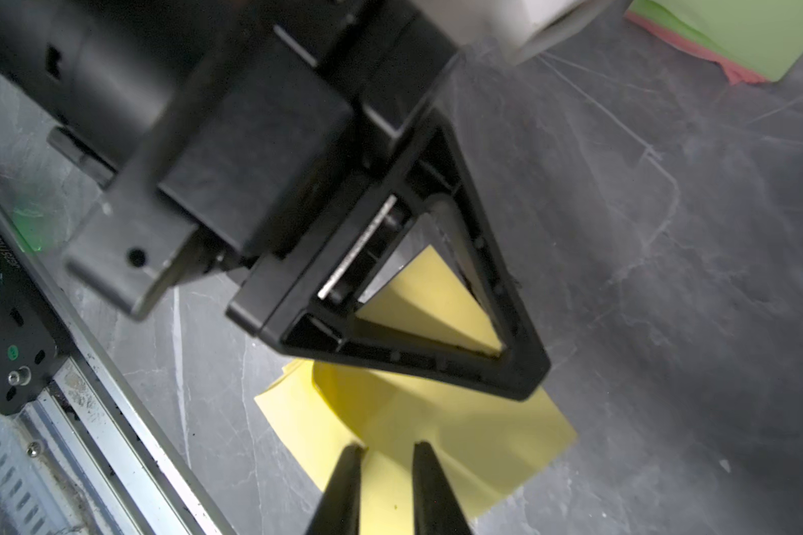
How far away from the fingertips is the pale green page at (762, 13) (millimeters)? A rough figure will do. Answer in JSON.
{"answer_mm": 258}

